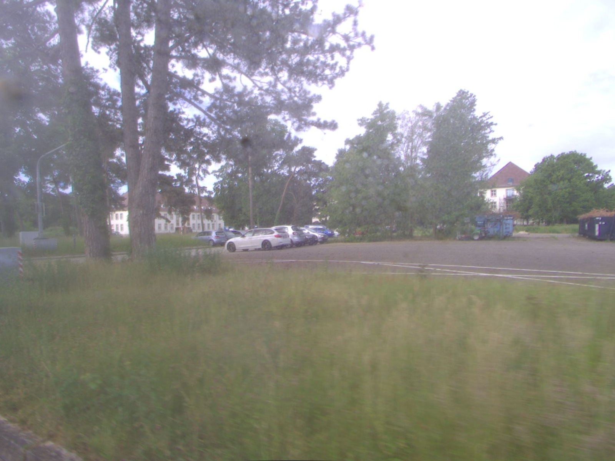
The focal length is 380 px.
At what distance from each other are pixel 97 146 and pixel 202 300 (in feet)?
26.1

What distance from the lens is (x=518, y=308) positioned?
454cm

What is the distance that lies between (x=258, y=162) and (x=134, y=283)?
978 cm

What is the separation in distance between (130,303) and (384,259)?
9277 millimetres

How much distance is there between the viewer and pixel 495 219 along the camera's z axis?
92.9 ft

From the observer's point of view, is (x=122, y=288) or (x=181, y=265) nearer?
(x=122, y=288)

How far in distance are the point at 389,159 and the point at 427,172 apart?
20.0ft

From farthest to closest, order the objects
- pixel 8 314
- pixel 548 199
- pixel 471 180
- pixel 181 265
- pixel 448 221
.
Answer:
pixel 548 199, pixel 448 221, pixel 471 180, pixel 181 265, pixel 8 314

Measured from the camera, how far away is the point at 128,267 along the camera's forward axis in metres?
9.31

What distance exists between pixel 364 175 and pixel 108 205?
23.0 metres

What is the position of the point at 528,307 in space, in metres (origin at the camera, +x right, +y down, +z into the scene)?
(2.56, 0.87, 4.50)

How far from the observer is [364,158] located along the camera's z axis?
99.1 feet

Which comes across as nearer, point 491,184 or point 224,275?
point 224,275

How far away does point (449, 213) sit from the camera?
92.6 feet

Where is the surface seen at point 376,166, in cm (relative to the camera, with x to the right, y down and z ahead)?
(536, -473, 2965)

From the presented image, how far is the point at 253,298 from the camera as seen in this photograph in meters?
5.58

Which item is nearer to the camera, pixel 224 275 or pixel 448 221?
pixel 224 275

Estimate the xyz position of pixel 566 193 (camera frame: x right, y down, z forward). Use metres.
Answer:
(42.51, -5.86, 64.40)

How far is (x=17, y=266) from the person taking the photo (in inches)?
282

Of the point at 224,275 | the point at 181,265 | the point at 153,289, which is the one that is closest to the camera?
the point at 153,289

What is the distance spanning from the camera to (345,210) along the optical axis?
1264 inches

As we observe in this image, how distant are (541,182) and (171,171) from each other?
6117 centimetres

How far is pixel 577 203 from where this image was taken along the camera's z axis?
221ft
